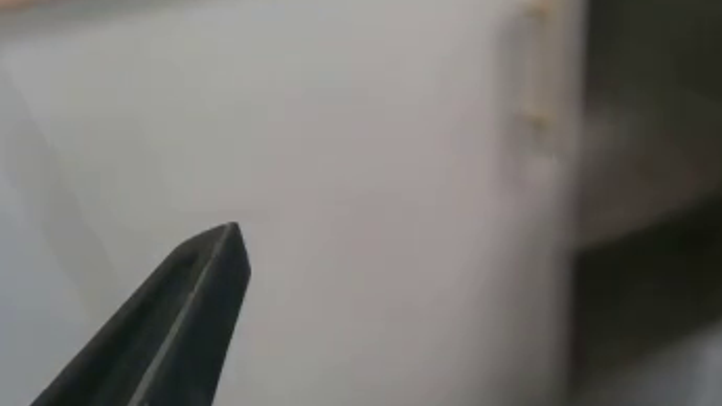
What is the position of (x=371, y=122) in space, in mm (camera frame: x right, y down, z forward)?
(10, -62, 548)

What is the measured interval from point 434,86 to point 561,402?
576mm

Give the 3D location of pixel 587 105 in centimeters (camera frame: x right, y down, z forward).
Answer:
(21.0, -9.0, 62.3)

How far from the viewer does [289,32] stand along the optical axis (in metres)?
0.485

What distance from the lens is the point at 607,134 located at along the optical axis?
0.653 meters

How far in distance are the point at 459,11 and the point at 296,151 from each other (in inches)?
6.38

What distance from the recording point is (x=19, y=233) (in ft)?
1.574

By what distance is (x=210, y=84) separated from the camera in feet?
1.585

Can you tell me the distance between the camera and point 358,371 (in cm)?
70.5

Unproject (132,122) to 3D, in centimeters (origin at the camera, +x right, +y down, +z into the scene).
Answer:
(-14.7, -5.1, 47.7)

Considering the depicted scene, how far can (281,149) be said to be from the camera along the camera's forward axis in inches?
20.88

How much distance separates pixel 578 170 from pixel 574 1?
0.178 metres

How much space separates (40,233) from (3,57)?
0.120m

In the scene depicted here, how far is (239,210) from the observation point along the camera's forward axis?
0.543m

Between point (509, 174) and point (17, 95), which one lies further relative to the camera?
point (509, 174)

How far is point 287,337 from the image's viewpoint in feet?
2.101

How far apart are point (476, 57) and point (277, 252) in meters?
0.227

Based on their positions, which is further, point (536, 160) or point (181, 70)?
point (536, 160)

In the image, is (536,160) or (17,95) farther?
(536,160)

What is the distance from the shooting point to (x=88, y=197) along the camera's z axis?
491mm

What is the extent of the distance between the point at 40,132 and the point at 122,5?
9.5cm
